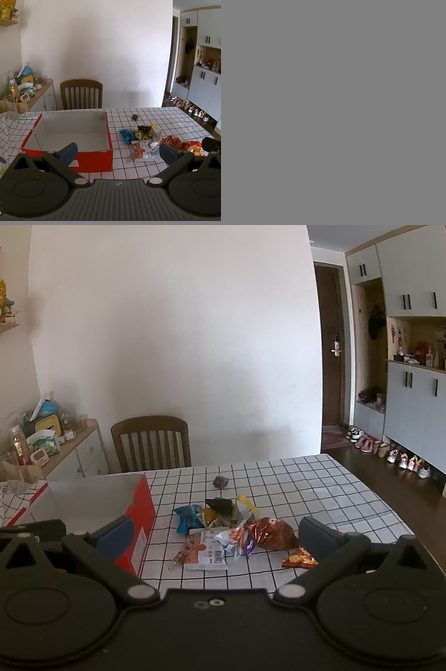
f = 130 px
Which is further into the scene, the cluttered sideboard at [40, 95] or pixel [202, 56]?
pixel [202, 56]
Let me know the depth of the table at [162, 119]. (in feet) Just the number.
2.1
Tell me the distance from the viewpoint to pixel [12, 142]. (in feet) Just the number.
1.4
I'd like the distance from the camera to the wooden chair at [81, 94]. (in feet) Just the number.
4.1
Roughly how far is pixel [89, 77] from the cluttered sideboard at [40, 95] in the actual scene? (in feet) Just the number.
1.7
